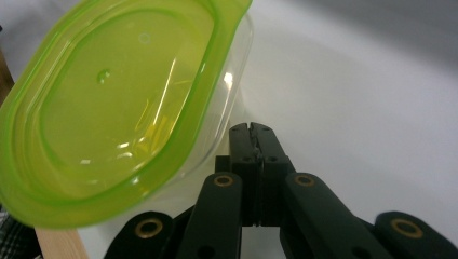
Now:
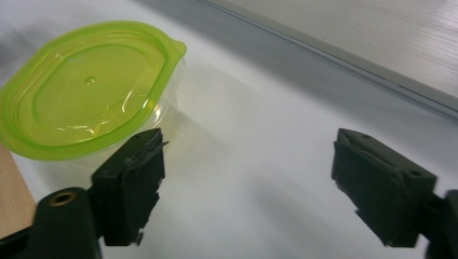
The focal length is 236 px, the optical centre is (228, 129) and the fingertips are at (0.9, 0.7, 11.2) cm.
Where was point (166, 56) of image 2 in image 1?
[216, 14]
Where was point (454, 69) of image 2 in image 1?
out of view
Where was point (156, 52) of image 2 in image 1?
[197, 10]
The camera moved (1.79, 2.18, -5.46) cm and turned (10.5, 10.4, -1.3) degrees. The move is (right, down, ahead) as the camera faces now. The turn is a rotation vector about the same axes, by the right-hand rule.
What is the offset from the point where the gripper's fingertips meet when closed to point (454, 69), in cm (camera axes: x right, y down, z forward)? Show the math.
In image 1: out of view, so can't triangulate
Depth ≈ 16.6 cm
Right of the camera = (x − centre x) × depth ÷ focal length = (454 − 228) × 16.6 ÷ 236 = 15.9 cm
Down from the camera = (y − centre y) × depth ÷ focal length = (69 − 129) × 16.6 ÷ 236 = -4.2 cm
Offset = (right, down, depth) − fingertips = (15.9, -4.2, 16.6) − (0.9, 0.7, 11.2) = (15.0, -4.9, 5.4) cm
Would closing now pinch that exact spot? no
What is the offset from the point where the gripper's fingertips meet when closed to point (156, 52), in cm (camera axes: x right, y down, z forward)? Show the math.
In image 1: (197, 10)
Lens distortion: small
Without the rotation = (197, 10) rotated by (-10.5, -10.4, 1.3) degrees = (158, 56)
Parallax in y = 56 − 52 = 4 px, too small to triangulate
Depth ≈ 15.6 cm
Right of the camera = (x − centre x) × depth ÷ focal length = (156 − 228) × 15.6 ÷ 236 = -4.8 cm
Down from the camera = (y − centre y) × depth ÷ focal length = (52 − 129) × 15.6 ÷ 236 = -5.1 cm
Offset = (right, down, depth) − fingertips = (-4.8, -5.1, 15.6) − (0.9, 0.7, 11.2) = (-5.7, -5.8, 4.4) cm
Would closing now pinch that exact spot? no
